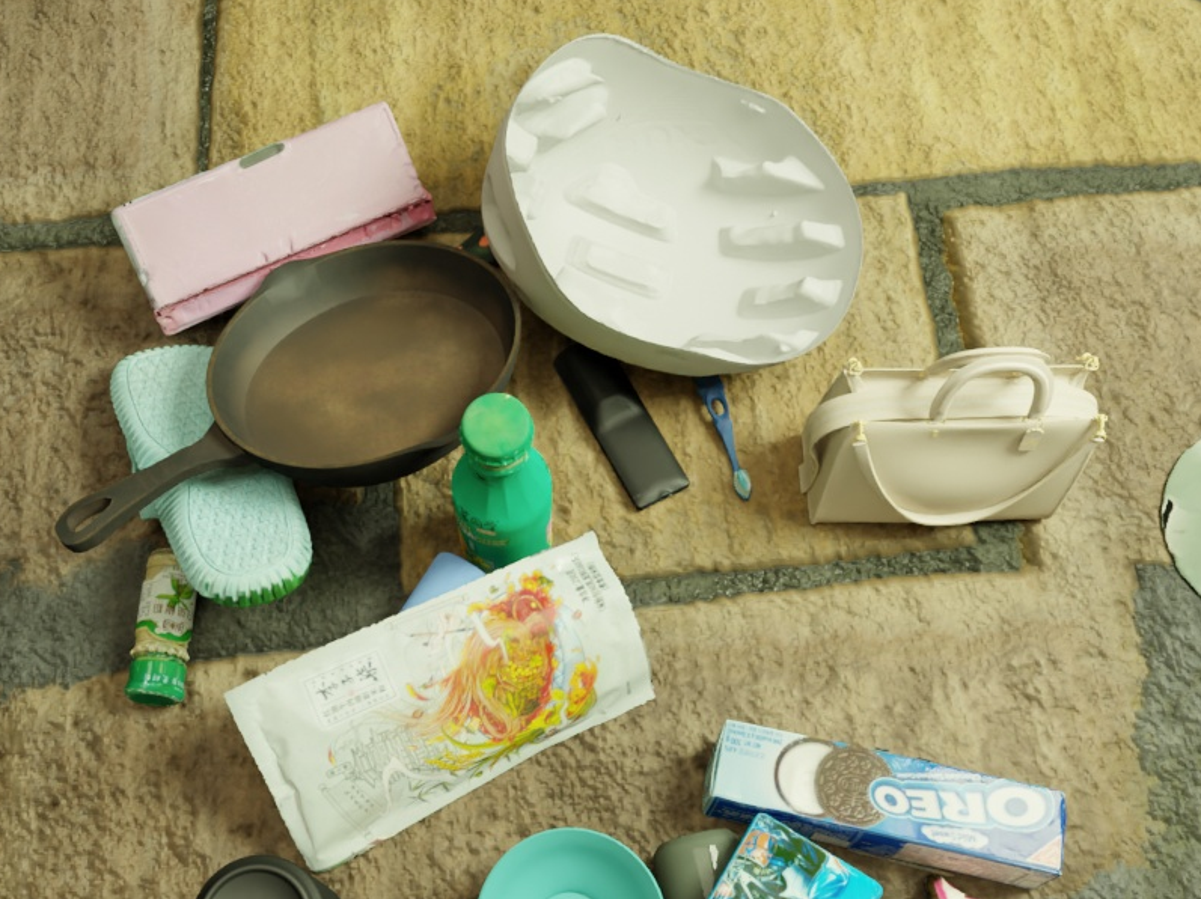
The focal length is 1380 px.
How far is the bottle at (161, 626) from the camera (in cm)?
98.8
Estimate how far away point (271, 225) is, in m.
1.018
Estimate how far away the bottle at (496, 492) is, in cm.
92.6
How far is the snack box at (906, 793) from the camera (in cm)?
91.4
